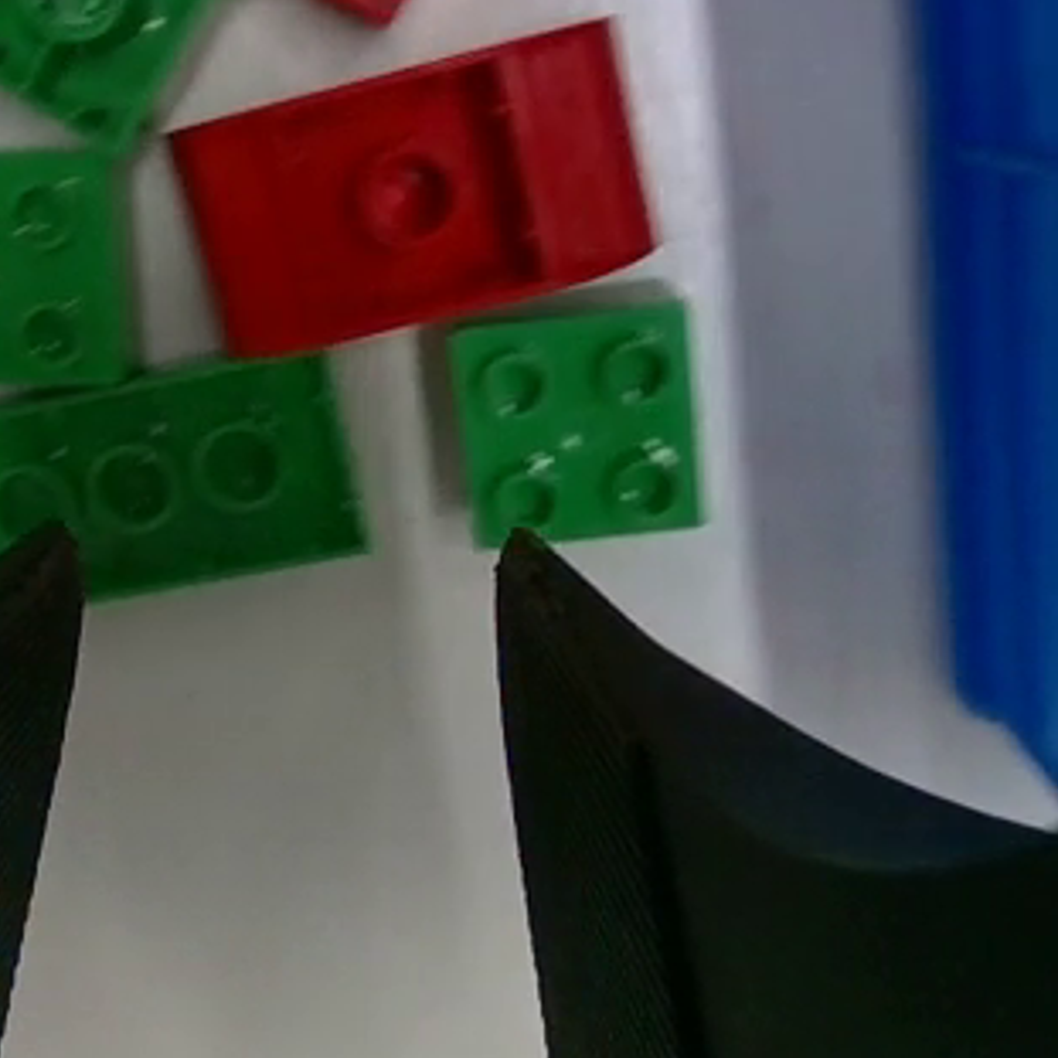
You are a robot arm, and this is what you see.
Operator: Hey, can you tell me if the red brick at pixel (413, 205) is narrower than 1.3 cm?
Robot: no
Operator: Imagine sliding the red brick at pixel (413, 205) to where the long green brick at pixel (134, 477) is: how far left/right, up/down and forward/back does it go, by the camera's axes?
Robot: 3.9 cm left, then 3.6 cm down, then 2.1 cm forward
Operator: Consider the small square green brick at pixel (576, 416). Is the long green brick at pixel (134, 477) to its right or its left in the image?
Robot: left
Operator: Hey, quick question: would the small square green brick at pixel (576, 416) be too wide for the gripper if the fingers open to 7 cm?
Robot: no
